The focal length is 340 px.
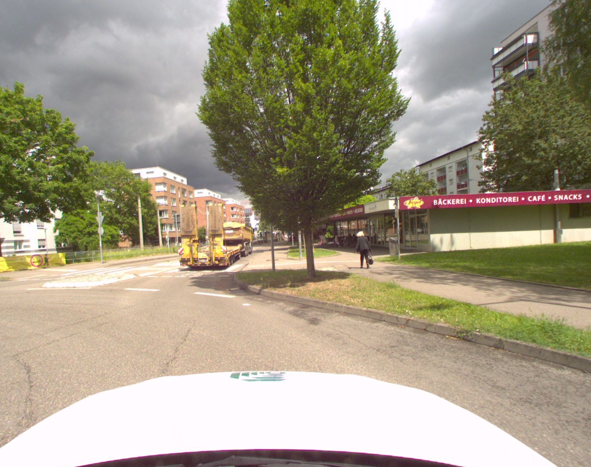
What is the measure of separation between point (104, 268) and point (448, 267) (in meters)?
20.1

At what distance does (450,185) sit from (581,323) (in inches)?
3166

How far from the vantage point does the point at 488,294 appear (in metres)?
7.79

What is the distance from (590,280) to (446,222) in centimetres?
1399

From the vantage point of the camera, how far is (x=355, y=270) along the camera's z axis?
14.0m

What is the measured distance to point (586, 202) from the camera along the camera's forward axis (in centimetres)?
2460

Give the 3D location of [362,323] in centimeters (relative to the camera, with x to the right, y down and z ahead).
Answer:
(116, 162, 635)

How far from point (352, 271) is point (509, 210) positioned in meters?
14.2

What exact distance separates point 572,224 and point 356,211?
42.2 feet

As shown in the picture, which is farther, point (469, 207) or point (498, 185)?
point (498, 185)

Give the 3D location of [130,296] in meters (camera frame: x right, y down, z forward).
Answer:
(-5.14, 1.92, 9.89)

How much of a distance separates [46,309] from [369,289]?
830cm

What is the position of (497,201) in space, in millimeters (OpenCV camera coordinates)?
(11505, -1804, 21597)

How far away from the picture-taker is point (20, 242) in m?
36.9

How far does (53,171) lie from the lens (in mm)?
20517

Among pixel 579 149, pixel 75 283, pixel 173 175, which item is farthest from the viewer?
pixel 173 175

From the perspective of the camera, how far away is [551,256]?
13.6m

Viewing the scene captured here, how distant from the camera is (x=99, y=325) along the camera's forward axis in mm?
6576

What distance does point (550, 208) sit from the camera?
900 inches

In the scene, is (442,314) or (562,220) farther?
(562,220)

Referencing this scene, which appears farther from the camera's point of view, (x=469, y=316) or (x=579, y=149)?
(x=579, y=149)

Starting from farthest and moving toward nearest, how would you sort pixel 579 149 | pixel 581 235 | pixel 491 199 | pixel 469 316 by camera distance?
pixel 579 149, pixel 581 235, pixel 491 199, pixel 469 316

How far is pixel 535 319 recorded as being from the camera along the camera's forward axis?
17.0 feet
